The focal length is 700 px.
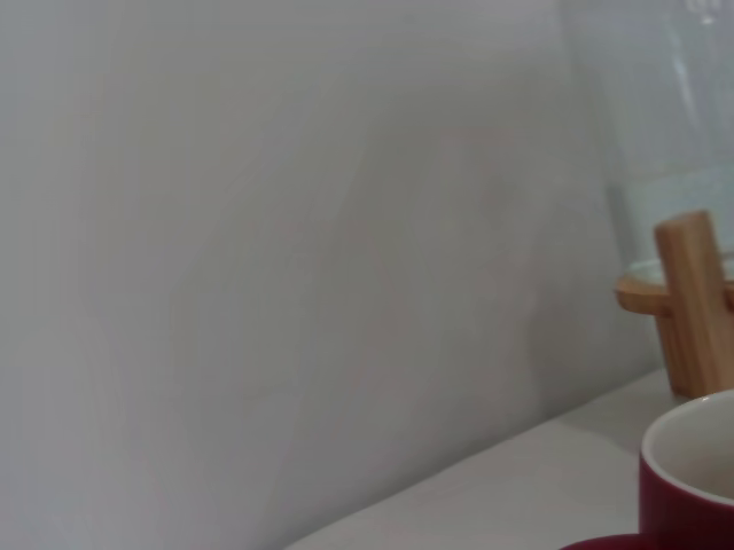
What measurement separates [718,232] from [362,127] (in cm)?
21.9

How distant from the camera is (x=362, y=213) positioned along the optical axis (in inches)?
18.02

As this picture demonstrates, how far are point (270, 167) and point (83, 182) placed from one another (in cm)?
10.7

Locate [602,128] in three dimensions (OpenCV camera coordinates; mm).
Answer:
(150, -92, 434)

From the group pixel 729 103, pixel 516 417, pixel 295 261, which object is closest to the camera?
pixel 729 103

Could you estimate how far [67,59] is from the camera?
368 mm

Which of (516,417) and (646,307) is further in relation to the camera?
(516,417)

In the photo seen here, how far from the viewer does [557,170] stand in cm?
53.7

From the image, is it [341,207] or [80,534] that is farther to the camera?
[341,207]

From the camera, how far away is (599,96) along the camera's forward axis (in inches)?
17.07

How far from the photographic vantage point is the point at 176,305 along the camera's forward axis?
1.309 feet

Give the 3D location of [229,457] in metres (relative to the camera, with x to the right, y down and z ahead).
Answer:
(-0.076, 0.106, 0.414)

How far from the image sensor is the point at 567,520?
0.368 m

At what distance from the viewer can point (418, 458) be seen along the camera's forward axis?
0.475 metres

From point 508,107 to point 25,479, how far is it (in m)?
0.394

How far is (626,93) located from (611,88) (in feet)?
0.037

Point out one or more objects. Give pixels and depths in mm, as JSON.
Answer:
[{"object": "wooden stand", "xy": [690, 303], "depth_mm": 329}]

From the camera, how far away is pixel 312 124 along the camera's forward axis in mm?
440
